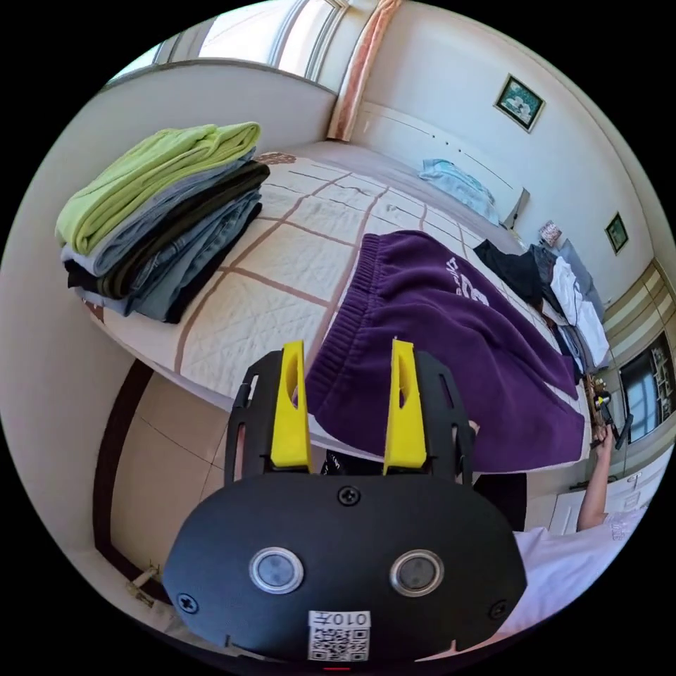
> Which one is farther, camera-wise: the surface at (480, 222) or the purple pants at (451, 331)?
The surface at (480, 222)
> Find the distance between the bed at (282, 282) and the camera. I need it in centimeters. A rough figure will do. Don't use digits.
Thirty-one centimetres
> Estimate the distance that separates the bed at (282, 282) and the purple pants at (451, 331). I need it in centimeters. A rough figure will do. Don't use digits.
Twenty-nine centimetres
